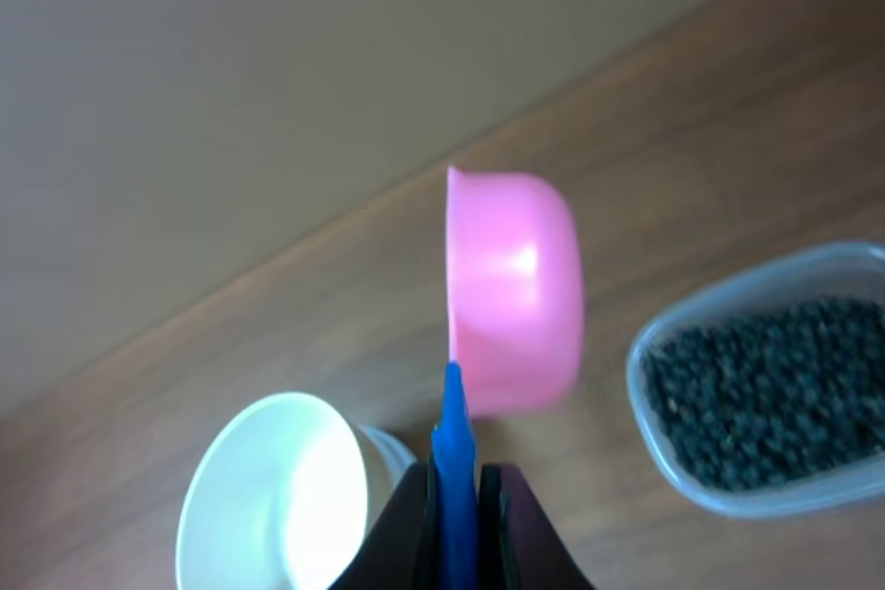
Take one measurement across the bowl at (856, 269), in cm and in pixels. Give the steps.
True size ≈ 12.6 cm
Opposite edges: (775, 260), (855, 500)
Size in the image = sqrt((855 - 775)^2 + (500 - 260)^2) = 253 px
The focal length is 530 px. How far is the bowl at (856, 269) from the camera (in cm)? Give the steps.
Distance from the camera = focal length * true size / size in the image = 530 * 12.6 / 253 = 26.4 cm
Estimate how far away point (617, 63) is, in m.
0.50
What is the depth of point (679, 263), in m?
0.40
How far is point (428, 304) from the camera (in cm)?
49.3
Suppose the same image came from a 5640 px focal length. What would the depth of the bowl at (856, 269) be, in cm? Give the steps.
Distance from the camera = focal length * true size / size in the image = 5640 * 12.6 / 253 = 280.9 cm
